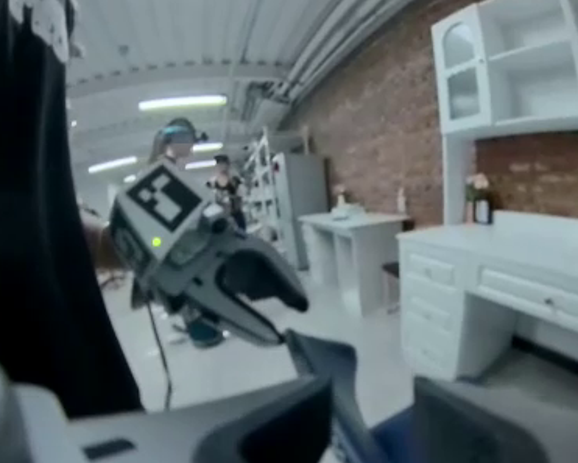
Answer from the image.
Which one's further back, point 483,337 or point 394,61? point 394,61
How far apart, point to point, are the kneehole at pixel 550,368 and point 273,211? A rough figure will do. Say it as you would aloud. three hundred forty-six centimetres
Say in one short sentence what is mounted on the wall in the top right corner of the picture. It is a white cabinet with open shelves and a glass-paned door.
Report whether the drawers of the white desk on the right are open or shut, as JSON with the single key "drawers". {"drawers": "shut"}
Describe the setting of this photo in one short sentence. It is an indoor room with a brick wall, white furniture and strip lights on the ceiling.
